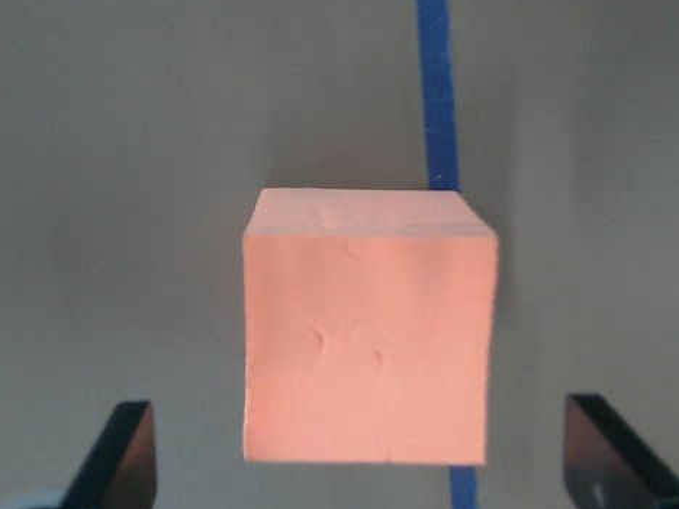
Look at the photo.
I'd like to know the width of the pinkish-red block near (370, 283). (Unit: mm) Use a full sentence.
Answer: The real width of the pinkish-red block near (370, 283) is roughly 59 millimeters.
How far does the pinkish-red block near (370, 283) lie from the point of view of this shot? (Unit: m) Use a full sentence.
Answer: In camera coordinates, the pinkish-red block near (370, 283) has a depth of 0.161 meters.
